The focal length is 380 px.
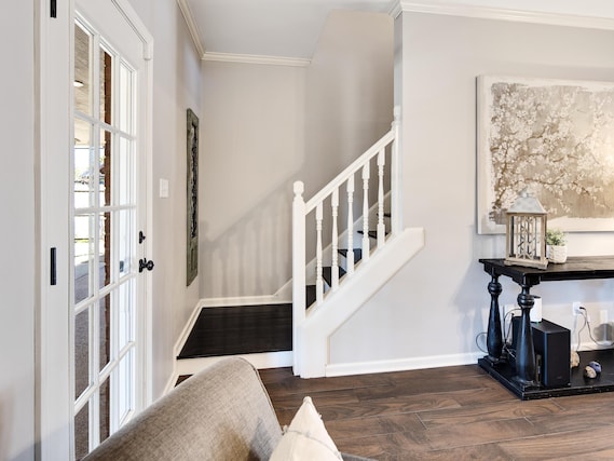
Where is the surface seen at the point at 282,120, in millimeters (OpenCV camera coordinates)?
(-250, -1118, 3861)

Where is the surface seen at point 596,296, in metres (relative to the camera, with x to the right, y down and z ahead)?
(2.29, 0.52, 2.94)

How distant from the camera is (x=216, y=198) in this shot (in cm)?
381

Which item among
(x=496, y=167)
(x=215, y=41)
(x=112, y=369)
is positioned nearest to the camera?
(x=112, y=369)

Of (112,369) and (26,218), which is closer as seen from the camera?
(26,218)

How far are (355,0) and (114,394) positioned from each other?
274cm

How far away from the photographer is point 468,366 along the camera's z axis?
277cm

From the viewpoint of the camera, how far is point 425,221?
108 inches

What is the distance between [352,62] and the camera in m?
3.94

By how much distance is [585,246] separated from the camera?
2.90 m

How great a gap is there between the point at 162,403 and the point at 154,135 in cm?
164

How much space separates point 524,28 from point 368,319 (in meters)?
2.45

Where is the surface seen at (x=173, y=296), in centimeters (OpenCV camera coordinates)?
(-88, 44, 254)

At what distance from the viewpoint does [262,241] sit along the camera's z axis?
3900mm

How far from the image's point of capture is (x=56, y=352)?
3.44ft

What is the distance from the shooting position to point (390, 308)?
2723mm

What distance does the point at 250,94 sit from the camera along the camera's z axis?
12.4ft

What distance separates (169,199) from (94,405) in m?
1.33

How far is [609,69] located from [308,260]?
9.95ft

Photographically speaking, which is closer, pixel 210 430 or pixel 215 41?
pixel 210 430

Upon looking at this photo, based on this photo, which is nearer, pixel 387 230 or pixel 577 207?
pixel 577 207

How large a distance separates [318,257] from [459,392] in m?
1.26

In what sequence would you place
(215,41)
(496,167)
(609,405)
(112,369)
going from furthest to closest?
1. (215,41)
2. (496,167)
3. (609,405)
4. (112,369)
